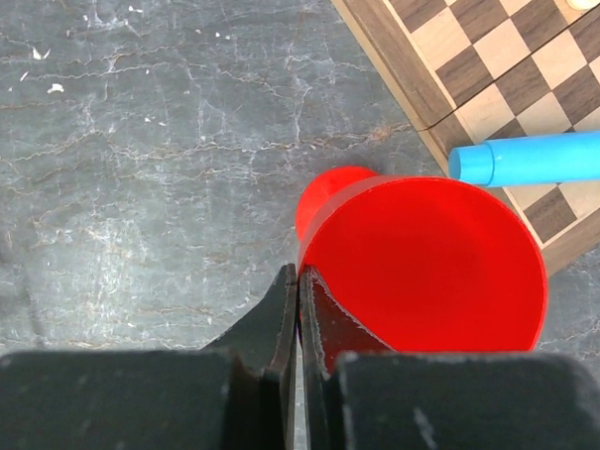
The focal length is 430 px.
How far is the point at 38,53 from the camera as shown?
0.962 feet

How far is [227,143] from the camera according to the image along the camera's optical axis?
31.0 cm

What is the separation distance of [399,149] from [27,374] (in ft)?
1.010

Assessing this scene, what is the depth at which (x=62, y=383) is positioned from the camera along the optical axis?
0.032 m

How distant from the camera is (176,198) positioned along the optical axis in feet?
1.029

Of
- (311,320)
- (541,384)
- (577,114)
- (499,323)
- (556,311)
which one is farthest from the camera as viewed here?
(556,311)

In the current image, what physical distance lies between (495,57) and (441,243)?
0.650 ft

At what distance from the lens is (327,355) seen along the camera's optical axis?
7.3 centimetres

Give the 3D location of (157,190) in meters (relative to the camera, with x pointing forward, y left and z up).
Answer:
(0.312, 0.104, 0.025)

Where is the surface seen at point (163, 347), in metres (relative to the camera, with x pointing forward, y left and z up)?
(0.330, 0.105, -0.094)

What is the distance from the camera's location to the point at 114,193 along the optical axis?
1.019 feet

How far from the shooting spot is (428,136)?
300 millimetres

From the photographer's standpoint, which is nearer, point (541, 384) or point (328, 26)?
point (541, 384)

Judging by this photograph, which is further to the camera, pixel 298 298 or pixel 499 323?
pixel 499 323

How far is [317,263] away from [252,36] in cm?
21.4

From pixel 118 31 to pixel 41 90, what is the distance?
0.068 m

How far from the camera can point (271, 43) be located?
11.85 inches

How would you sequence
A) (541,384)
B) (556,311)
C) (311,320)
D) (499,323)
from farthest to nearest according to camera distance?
(556,311)
(499,323)
(311,320)
(541,384)

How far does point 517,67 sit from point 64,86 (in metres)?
0.312

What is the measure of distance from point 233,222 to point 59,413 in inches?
11.43

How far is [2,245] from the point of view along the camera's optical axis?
312mm

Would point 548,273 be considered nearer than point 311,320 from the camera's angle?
No

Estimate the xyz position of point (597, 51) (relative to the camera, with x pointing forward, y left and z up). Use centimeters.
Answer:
(28.9, -20.4, 12.0)
